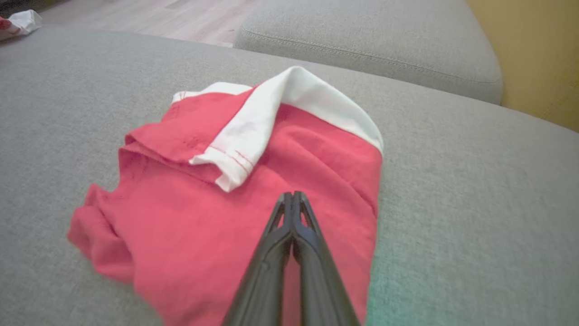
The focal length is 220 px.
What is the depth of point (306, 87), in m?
0.147
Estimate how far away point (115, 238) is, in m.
0.104
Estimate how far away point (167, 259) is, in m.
0.090
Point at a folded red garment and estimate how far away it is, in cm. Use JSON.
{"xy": [181, 226], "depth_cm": 10.0}
